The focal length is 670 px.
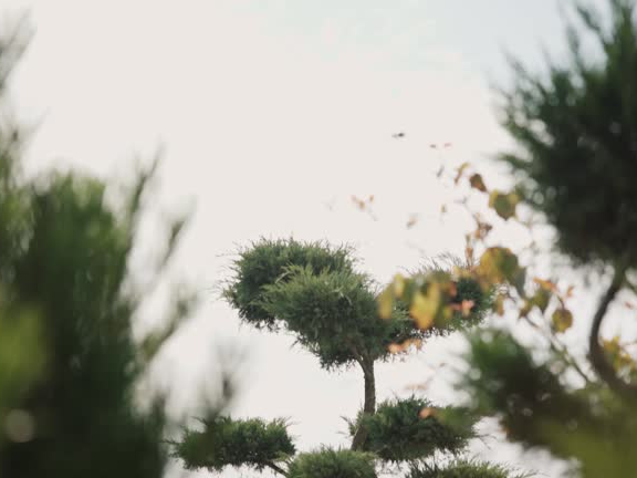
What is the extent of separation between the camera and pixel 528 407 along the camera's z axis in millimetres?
3451

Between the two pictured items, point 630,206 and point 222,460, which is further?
point 222,460

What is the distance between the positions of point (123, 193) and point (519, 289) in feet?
6.97

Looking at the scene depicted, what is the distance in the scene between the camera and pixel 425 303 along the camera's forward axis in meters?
3.29

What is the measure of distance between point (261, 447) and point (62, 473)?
809 centimetres

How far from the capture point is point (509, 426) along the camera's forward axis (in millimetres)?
3470

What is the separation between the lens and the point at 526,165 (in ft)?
10.9

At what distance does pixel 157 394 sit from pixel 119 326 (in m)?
0.32

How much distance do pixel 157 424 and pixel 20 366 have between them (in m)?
1.40

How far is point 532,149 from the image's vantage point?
326 centimetres

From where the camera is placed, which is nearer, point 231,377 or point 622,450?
point 622,450

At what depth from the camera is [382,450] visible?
932cm

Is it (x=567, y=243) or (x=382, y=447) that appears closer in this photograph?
(x=567, y=243)

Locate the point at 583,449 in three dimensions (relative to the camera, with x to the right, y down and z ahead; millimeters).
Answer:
(614, 489, 1519)

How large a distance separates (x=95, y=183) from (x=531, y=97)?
6.85ft

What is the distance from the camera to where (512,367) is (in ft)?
11.2

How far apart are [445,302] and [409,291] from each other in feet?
1.08

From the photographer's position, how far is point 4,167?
9.18 ft

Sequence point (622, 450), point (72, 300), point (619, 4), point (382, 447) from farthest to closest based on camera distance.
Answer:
point (382, 447), point (619, 4), point (72, 300), point (622, 450)

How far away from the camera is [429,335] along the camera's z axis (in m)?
10.5

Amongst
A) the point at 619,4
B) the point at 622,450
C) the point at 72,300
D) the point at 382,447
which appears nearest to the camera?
the point at 622,450

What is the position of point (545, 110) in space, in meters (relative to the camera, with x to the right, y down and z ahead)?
(1.11, -0.63, 3.21)

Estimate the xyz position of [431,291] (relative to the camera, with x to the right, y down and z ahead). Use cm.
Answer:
(56, 26, 330)
